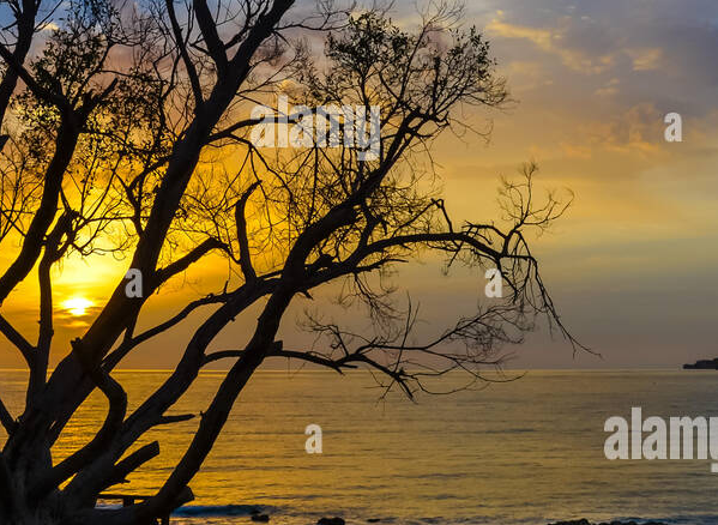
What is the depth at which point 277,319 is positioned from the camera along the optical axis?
12536 millimetres

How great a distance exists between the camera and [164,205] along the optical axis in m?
12.3

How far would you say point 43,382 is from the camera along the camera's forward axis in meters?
13.1

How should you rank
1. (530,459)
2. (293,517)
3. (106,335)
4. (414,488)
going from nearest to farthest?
(106,335) < (293,517) < (414,488) < (530,459)

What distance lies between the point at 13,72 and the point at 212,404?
509 centimetres

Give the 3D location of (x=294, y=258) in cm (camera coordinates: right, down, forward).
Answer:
(-79, -6, 1207)

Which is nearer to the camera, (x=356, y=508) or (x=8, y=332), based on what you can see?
(x=8, y=332)

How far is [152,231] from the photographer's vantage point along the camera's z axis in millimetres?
12219

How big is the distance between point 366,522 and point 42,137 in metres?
30.2

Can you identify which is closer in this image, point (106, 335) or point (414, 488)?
point (106, 335)

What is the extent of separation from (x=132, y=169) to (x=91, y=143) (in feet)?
2.42

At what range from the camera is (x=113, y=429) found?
12835 millimetres

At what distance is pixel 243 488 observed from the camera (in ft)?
174

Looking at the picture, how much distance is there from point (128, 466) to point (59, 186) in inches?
146

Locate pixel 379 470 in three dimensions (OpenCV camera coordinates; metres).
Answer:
(1.17, 12.55, 61.84)

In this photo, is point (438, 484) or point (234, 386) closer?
point (234, 386)

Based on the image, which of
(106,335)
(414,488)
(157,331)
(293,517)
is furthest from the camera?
(414,488)

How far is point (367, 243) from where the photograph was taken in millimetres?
13343

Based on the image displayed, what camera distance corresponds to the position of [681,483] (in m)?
57.0

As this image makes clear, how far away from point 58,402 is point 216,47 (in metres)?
4.89

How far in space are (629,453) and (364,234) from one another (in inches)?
2623

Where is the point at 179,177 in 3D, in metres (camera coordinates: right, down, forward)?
(-2.27, -1.06, 12.41)

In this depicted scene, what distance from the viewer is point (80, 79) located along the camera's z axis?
47.6ft
